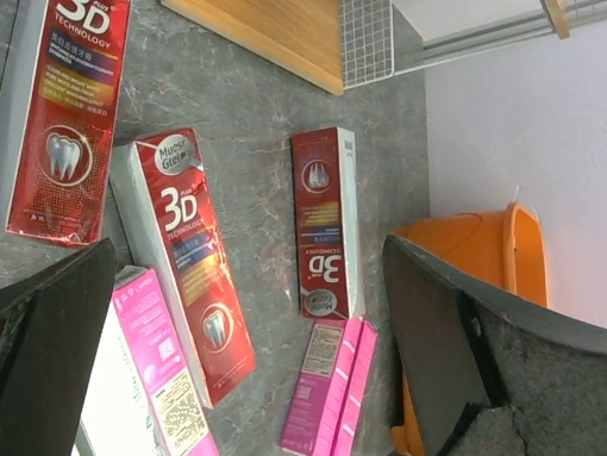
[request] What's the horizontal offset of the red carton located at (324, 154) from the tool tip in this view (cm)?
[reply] From here, 8cm right.
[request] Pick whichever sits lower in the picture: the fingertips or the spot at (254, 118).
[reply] In the picture, the fingertips appear lower than the spot at (254, 118).
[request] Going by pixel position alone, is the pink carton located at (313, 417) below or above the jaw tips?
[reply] In the camera image, the pink carton located at (313, 417) is below the jaw tips.
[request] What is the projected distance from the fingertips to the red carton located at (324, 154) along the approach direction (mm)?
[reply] Around 257mm to go.
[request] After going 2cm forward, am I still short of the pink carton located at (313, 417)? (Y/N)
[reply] Y.
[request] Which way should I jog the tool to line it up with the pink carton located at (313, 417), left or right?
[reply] Confirmed: right.
